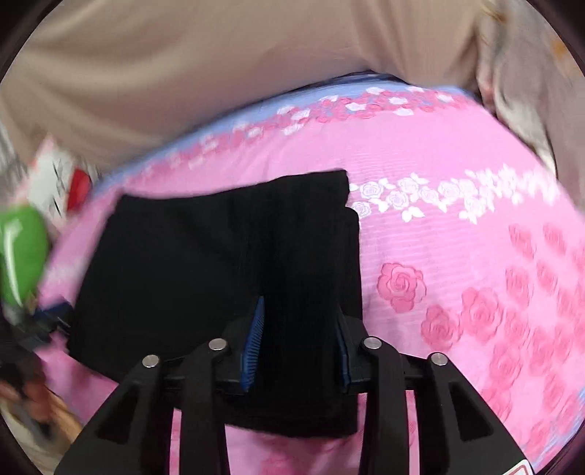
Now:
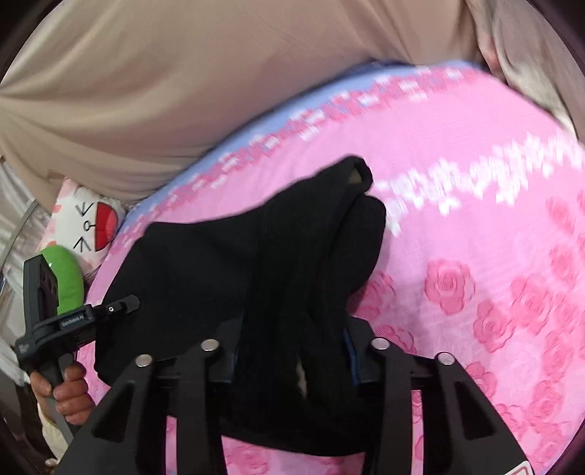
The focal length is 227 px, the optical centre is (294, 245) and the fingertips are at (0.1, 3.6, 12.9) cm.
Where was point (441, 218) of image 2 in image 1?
[402, 224]
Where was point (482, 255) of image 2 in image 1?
[437, 263]
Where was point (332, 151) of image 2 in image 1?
[310, 150]
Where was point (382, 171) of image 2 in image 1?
[354, 176]
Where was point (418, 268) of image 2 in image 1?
[373, 266]
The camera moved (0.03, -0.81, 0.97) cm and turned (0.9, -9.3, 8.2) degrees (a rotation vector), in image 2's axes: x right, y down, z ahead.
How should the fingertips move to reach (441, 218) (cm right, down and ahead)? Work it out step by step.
Same point in image 1: (402, 224)
Lens distortion: too large to triangulate
Depth by eye: about 14.8 cm
Right of the camera: about 11.4 cm
Down from the camera: about -2.1 cm
Offset = (right, down, depth) - fingertips = (11.4, -2.1, 14.8) - (0.1, 3.6, 12.9) = (11.3, -5.7, 1.9) cm
Between the fingers? no
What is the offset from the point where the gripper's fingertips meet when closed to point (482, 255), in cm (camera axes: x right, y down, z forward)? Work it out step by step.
Same point in image 1: (437, 263)
Lens distortion: too large to triangulate
Depth by eye: about 11.6 cm
Right of the camera: about 13.0 cm
Down from the camera: about 0.7 cm
Offset = (right, down, depth) - fingertips = (13.0, 0.7, 11.6) - (0.1, 3.6, 12.9) = (12.9, -2.9, -1.3) cm
Between the fingers? no
